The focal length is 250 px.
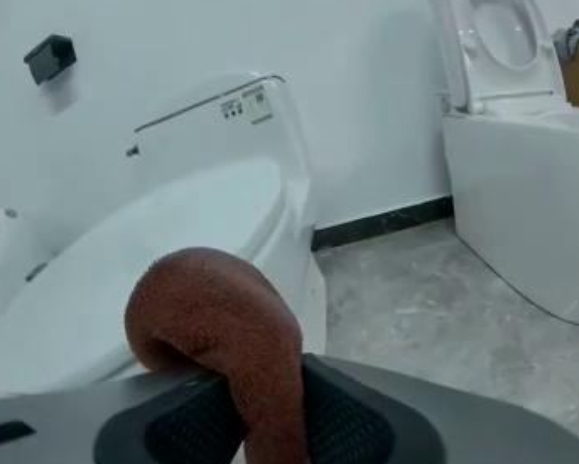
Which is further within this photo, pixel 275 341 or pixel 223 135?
pixel 223 135

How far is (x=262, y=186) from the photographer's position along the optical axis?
0.301 metres

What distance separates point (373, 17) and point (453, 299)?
2.971 feet

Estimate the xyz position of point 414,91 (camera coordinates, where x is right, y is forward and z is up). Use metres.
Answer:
(0.441, 0.775, 0.489)

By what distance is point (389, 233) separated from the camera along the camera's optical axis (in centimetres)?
99.8

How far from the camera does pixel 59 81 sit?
2.238ft

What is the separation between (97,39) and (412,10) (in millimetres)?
1122

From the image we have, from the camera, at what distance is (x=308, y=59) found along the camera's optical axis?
0.733m

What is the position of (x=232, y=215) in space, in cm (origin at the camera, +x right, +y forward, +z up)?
(-5.7, 24.8, 1.7)

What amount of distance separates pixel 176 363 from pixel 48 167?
1268 millimetres

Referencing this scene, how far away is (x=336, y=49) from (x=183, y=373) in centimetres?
93.3

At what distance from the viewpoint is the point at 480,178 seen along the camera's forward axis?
0.604 metres

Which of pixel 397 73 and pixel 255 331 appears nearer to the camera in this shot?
pixel 255 331

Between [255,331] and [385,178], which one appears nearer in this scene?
[255,331]

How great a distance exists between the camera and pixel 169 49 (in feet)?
2.268

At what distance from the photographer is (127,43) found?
0.663 metres

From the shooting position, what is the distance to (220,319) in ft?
0.264
